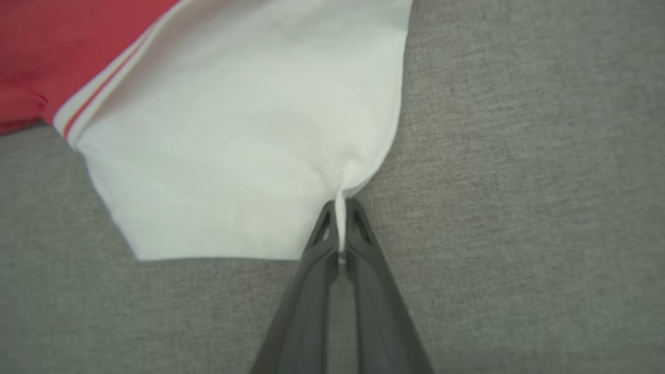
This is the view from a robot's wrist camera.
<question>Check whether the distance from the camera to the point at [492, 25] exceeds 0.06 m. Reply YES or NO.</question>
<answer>YES.</answer>
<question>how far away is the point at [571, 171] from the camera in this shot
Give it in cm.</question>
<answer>About 8.7 cm.</answer>
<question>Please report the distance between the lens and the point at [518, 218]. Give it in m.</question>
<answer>About 0.087 m.</answer>
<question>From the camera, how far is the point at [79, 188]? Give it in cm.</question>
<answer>About 10.9 cm.</answer>
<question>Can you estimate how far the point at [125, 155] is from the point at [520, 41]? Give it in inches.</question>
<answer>About 6.3 in.</answer>
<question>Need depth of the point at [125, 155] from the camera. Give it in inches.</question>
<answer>About 3.9 in.</answer>
